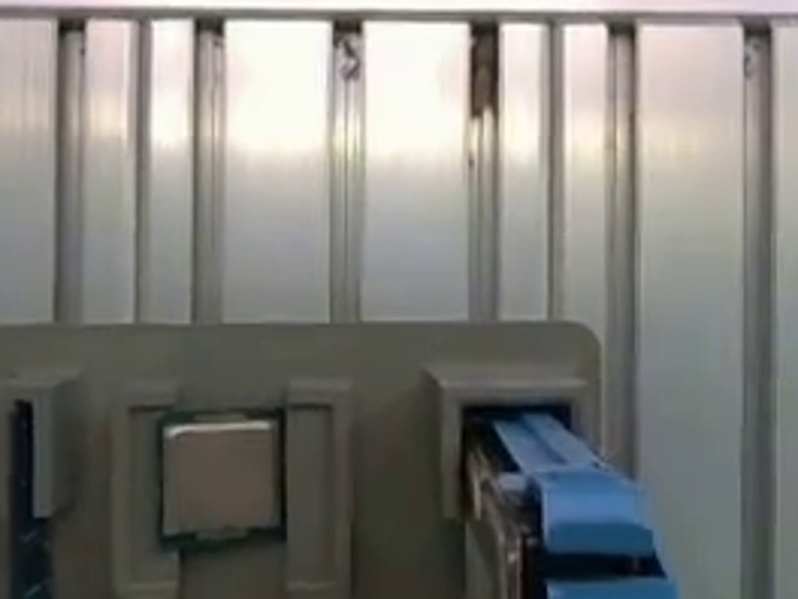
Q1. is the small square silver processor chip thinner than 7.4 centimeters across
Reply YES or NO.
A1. YES

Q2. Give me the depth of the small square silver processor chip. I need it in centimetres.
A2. 32.8 centimeters.

